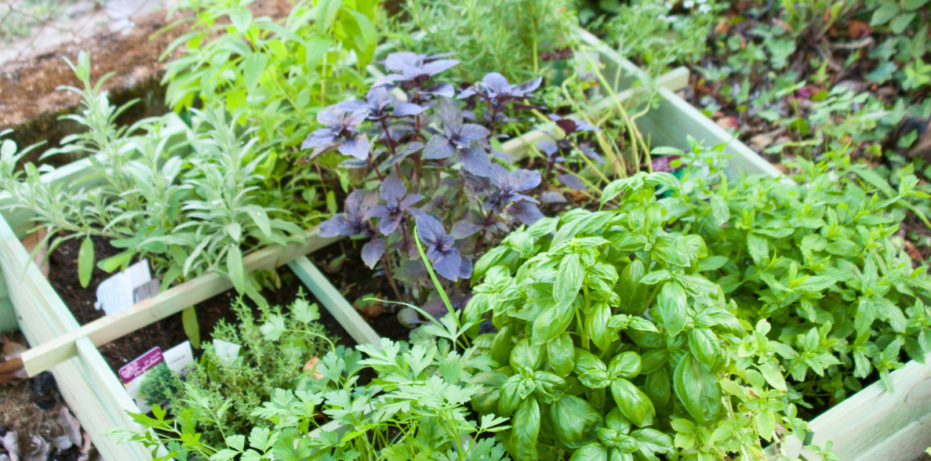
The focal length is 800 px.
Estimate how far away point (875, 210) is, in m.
0.97
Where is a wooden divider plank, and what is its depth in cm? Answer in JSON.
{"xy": [159, 307], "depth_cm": 105.2}
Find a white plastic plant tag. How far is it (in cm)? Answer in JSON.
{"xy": [122, 287], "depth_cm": 110.6}
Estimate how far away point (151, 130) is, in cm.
113.1
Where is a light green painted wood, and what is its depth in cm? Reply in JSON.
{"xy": [335, 302], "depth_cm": 108.0}
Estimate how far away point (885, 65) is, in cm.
130.9
